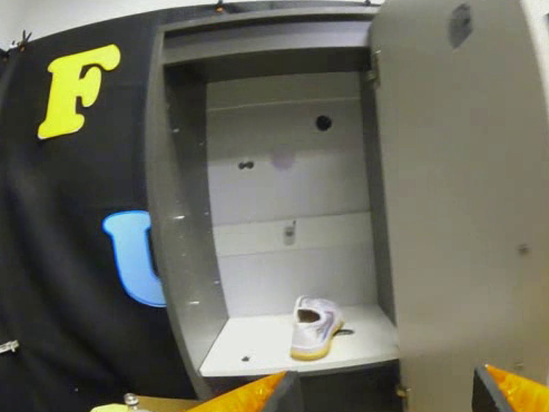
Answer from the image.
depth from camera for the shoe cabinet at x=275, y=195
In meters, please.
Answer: around 0.779 meters
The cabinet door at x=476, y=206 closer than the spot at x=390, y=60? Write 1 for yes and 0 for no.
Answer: 1
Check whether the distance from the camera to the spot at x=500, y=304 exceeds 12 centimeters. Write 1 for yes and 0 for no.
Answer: 1
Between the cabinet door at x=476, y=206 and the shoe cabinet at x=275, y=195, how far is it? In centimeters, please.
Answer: around 56.2 centimeters
